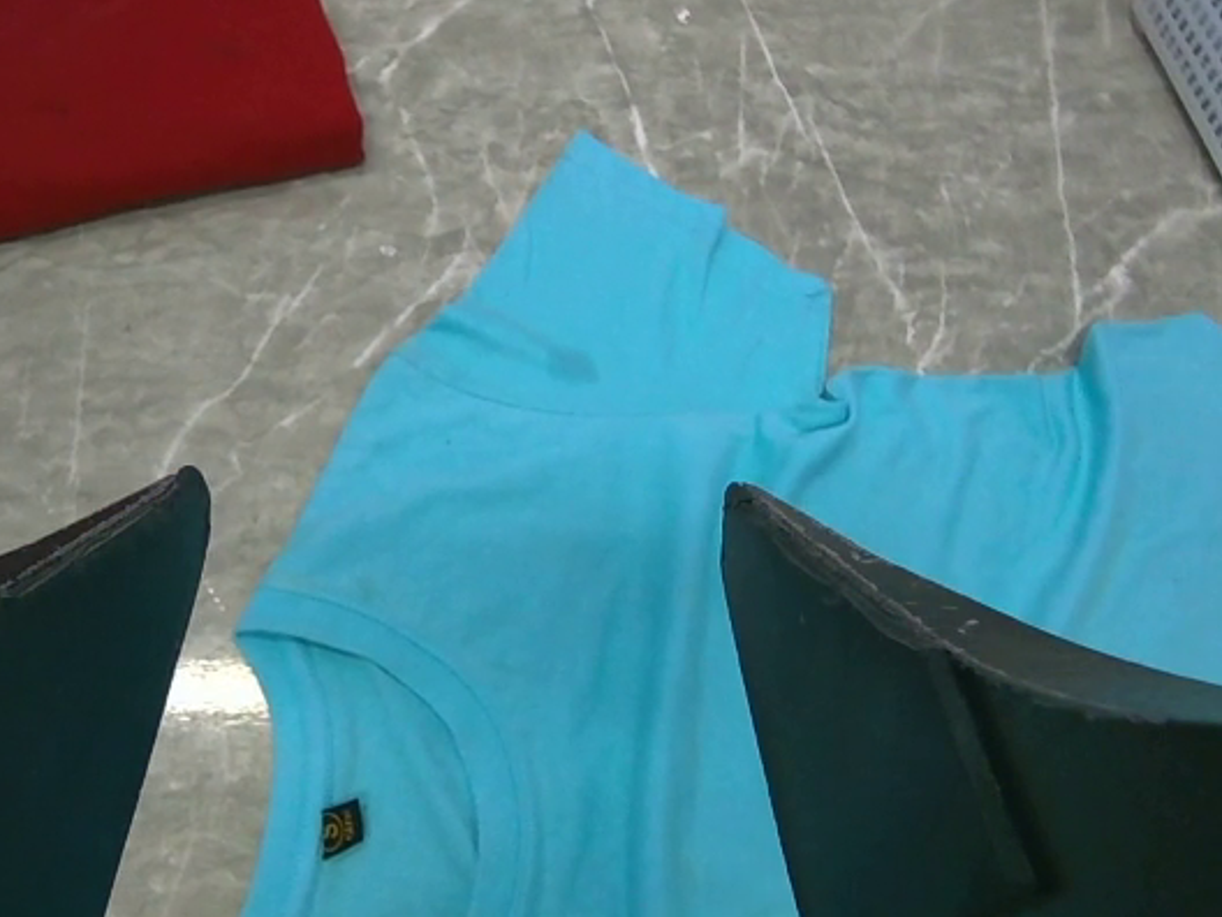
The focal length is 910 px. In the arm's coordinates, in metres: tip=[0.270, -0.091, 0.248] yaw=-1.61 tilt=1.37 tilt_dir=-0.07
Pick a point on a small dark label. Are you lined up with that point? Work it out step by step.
Small dark label: at (336, 827)
Going straight down, the gripper lands at: (392, 717)
Offset right in the image: about -0.018 m
Offset up in the image: about -0.041 m
Image right, in the arm's axes = (cos(yaw), sin(yaw)) = (cos(-1.61), sin(-1.61)) = (-0.039, -0.999)
Image up, in the arm's axes = (-sin(yaw), cos(yaw)) = (0.999, -0.039)
Move = offset right * image right + offset up * image up = -0.018 * (-0.039, -0.999) + (-0.041) * (0.999, -0.039) = (-0.040, 0.020) m
Goal = tip + move = (0.270, -0.091) + (-0.040, 0.020) = (0.230, -0.071) m
Distance to move = sqrt((-0.040)^2 + 0.020^2) = 0.045 m
Lined up (within 0.02 m)? 0.045 >= 0.02, so no
